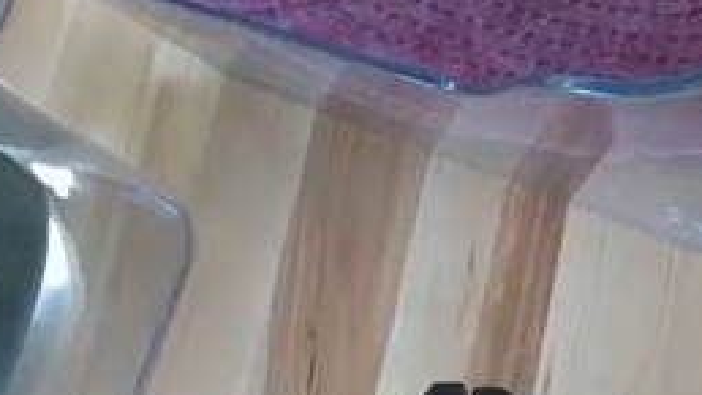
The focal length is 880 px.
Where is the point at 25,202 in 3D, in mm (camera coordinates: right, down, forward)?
(-121, 3, 338)

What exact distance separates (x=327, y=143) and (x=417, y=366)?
8.5cm

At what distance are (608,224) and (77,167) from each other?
211mm

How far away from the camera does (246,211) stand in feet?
0.987

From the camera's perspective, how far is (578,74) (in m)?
0.192

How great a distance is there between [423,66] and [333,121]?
96 mm

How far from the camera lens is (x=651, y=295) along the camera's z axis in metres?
0.221

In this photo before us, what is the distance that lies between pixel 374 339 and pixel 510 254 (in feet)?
0.154

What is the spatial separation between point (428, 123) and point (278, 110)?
60 millimetres

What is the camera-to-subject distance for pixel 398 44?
0.203m

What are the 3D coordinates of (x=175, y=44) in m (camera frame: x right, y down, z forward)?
(-0.067, -0.058, 0.353)

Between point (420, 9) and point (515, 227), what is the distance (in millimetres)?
76

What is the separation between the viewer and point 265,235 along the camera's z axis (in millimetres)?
293

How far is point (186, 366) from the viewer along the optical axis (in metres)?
0.289

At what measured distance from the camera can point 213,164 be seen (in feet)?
1.041

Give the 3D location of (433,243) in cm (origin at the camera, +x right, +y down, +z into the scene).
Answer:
(2.5, 1.4, 25.9)

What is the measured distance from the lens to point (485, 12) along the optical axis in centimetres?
19.8

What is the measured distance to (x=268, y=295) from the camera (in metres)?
0.283
